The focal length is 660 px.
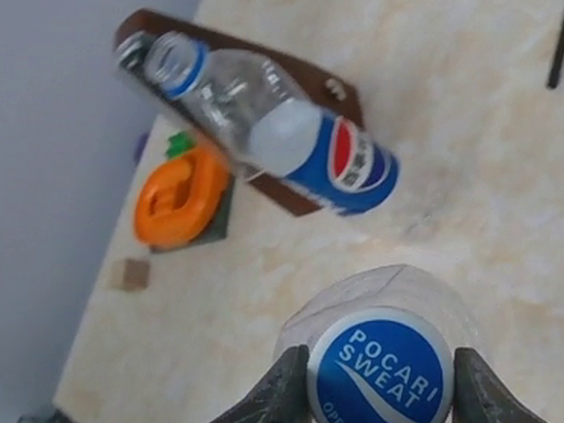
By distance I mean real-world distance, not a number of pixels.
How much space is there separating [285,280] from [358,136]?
0.693ft

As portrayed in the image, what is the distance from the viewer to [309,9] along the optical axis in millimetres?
709

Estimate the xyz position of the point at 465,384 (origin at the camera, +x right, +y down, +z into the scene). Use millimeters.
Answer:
(33, 31, 112)

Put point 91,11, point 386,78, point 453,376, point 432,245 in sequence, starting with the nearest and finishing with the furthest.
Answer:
point 453,376 → point 432,245 → point 386,78 → point 91,11

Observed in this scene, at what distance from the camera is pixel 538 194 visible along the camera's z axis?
420mm

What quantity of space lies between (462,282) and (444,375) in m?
0.34

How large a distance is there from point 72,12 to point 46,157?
179 millimetres

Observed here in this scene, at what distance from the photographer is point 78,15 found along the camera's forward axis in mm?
885

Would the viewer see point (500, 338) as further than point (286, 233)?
No

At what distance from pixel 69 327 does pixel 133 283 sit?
0.21 metres

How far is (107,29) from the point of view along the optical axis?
2.978 ft

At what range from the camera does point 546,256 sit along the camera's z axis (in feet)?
1.31

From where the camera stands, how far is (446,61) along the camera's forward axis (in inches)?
20.87

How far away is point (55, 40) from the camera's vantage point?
873 millimetres

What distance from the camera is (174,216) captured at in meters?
0.71

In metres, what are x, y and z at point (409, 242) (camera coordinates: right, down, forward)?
(0.097, 0.023, 0.492)

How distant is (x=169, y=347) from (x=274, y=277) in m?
0.16

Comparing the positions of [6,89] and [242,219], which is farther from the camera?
[6,89]

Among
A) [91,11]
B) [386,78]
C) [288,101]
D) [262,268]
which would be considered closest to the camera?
[288,101]

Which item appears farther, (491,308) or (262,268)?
(262,268)

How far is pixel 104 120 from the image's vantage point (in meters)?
0.92

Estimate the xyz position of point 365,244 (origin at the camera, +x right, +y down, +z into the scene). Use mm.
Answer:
(68, 26, 528)

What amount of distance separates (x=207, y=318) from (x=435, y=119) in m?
0.30
